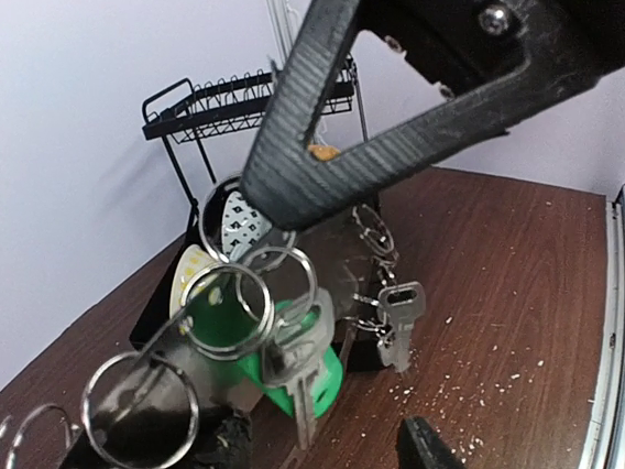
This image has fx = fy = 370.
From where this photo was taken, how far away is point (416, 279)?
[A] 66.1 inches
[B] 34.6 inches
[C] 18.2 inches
C

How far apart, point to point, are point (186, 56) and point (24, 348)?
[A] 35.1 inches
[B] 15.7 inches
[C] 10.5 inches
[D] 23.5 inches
D

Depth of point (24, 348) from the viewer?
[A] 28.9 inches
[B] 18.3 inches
B

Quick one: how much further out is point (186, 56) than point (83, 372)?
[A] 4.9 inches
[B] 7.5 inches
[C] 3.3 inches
B

